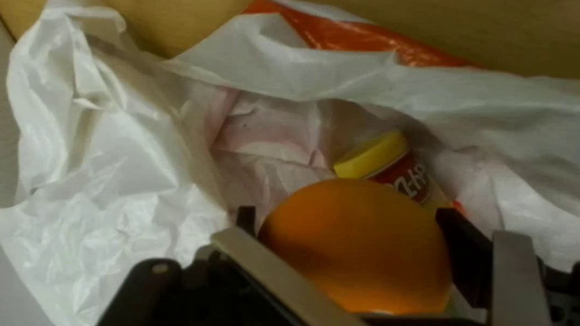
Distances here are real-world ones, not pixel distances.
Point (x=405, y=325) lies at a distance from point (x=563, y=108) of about 0.100 meters.
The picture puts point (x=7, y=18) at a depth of 0.295 meters.
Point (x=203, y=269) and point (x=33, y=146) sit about 0.163 meters from each other.
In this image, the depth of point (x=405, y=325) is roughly 0.091 meters.
